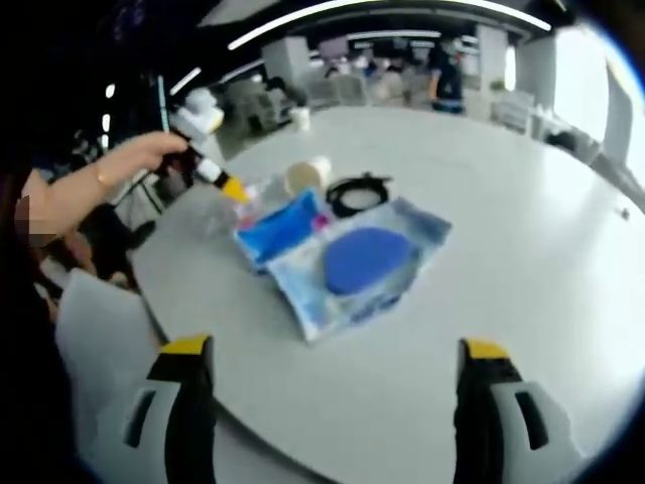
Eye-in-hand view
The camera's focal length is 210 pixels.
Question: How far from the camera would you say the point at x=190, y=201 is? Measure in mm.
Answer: I'd say 476 millimeters.

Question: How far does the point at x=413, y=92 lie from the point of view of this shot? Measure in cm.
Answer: Looks like 170 centimeters.

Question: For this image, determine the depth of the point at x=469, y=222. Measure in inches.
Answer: Maybe 11 inches.

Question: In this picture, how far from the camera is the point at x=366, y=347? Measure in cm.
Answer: It's roughly 19 centimeters from the lens.

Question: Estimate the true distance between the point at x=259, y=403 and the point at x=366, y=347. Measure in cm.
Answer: I get 12 centimeters.

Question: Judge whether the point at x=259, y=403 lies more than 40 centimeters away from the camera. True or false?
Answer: false

